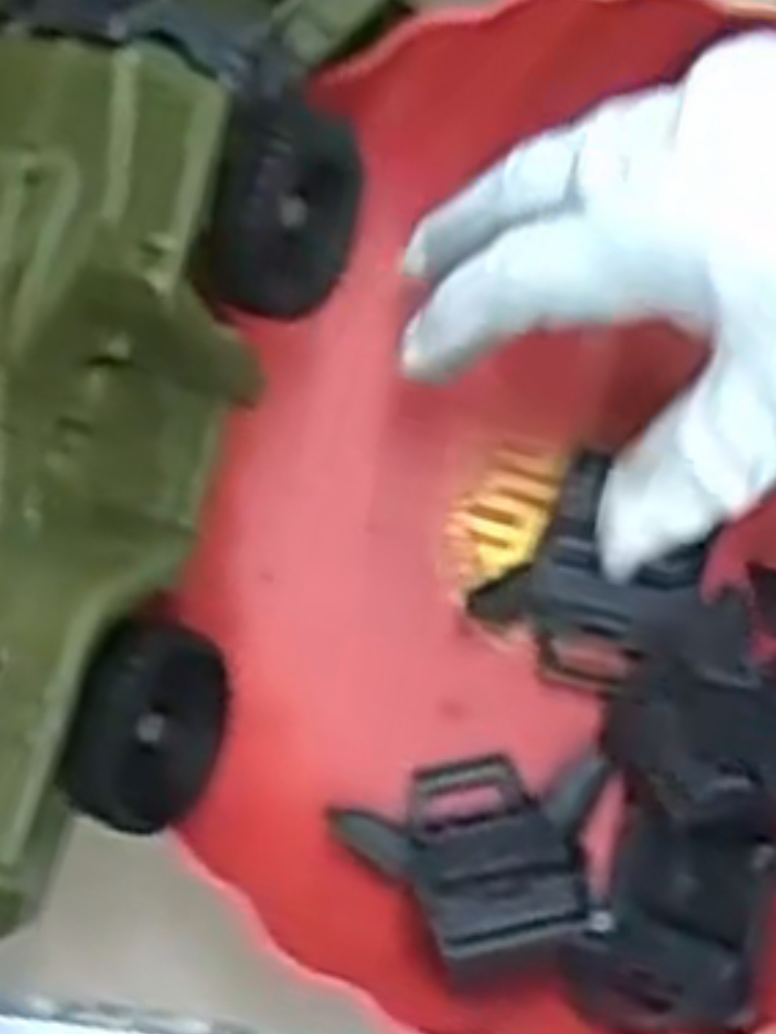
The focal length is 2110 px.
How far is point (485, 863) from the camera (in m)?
0.480
